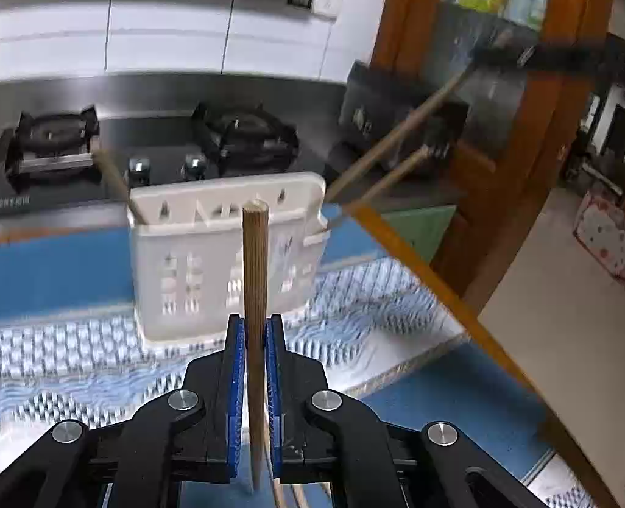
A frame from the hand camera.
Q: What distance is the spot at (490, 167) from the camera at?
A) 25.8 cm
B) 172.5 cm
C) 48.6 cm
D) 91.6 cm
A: D
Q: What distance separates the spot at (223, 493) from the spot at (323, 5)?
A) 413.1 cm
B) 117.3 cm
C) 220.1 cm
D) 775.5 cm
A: B
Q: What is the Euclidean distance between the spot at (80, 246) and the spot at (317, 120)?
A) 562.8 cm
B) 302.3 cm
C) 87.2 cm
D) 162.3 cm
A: C
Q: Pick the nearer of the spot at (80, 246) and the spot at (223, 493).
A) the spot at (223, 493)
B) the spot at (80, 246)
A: A
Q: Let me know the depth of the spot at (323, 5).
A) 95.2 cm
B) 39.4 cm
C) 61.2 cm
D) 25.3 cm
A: A
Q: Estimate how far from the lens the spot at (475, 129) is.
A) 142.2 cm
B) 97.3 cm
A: B
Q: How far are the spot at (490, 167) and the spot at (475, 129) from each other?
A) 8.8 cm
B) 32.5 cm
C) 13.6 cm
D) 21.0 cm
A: C
